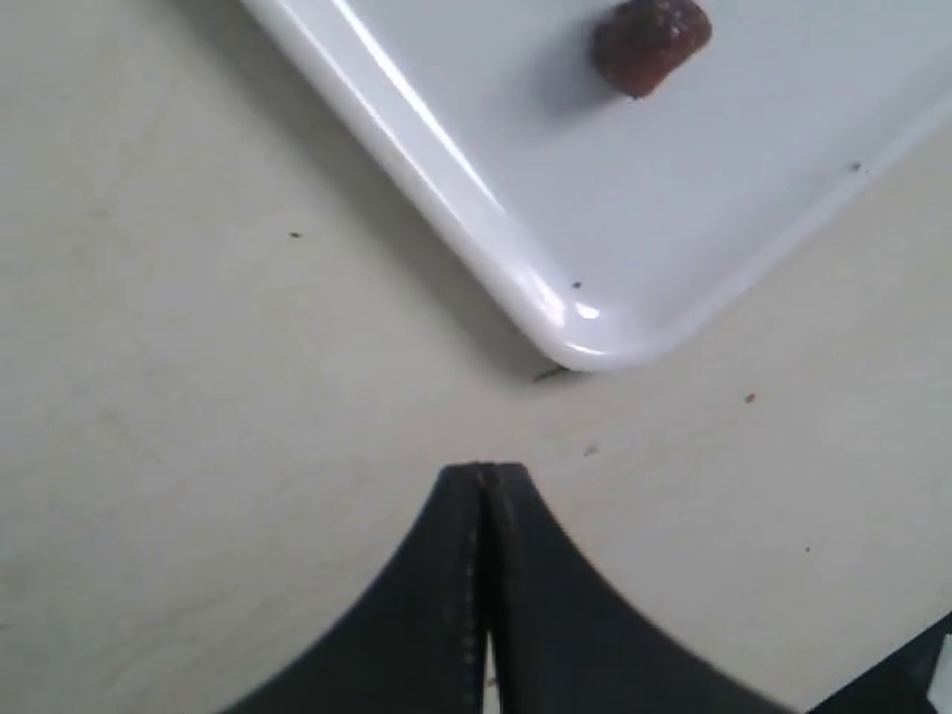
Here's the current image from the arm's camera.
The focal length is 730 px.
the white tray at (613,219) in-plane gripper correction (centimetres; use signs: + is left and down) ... [-3.6, -2.8]
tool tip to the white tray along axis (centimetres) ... 9.6
